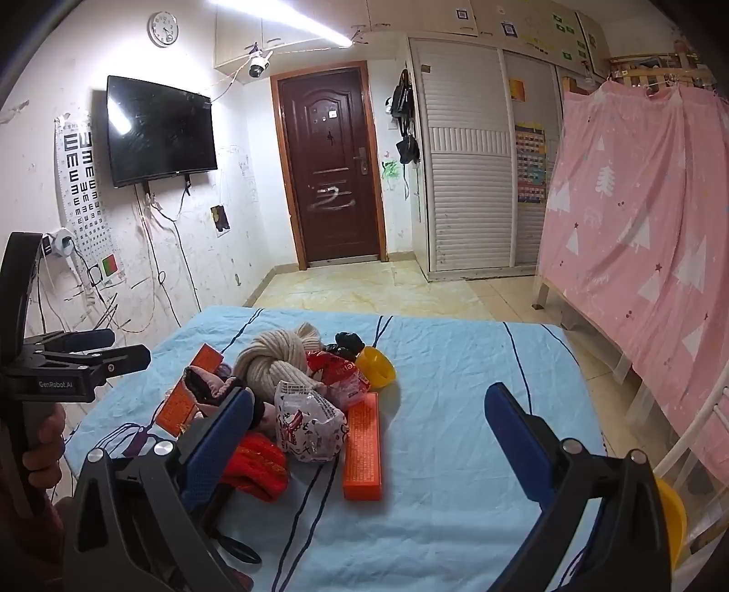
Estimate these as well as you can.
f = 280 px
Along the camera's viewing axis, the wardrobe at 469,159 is 177.3 centimetres out.
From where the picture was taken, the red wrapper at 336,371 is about 22.0 centimetres away.
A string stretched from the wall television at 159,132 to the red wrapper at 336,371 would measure 152.0 centimetres.
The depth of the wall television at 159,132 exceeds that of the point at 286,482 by 73.0 centimetres.
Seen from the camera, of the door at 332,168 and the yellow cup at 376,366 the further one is the door.
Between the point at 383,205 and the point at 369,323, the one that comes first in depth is the point at 369,323.
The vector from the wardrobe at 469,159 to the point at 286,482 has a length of 220.2 centimetres.
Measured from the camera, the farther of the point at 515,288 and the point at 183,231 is the point at 515,288.
